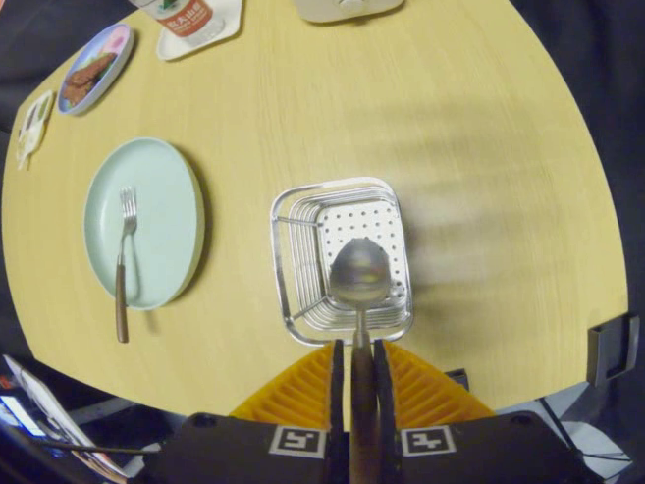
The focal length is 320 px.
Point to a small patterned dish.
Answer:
(96, 68)

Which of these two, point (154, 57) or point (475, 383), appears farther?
point (154, 57)

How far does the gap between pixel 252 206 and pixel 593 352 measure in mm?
360

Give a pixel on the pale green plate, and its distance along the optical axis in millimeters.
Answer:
[163,190], 313 millimeters

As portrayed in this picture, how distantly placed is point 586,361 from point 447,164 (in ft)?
0.857

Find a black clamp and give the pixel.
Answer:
(612,347)

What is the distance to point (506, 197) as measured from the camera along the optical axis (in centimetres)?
22.8

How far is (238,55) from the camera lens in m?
0.303

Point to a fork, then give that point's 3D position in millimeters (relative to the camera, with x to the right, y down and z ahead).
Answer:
(121, 300), at (-223, 81, 291)

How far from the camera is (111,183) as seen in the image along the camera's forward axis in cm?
32.9

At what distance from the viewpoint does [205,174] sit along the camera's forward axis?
306 millimetres

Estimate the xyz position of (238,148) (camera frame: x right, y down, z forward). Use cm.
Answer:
(-8.7, -10.4, 29.6)

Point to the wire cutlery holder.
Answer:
(291,260)

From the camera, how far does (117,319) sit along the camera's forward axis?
28.1cm

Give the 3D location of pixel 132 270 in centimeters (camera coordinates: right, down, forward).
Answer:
(-22.9, 4.6, 32.7)

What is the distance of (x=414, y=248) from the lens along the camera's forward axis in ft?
0.814

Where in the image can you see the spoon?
(359, 273)

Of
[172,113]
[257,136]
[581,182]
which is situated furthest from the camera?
[172,113]

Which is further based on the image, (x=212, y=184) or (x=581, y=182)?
(x=212, y=184)

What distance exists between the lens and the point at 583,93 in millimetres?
298

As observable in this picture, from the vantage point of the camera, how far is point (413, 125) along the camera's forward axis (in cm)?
25.1

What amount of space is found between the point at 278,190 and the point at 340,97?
117mm

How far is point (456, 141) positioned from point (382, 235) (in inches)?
4.43
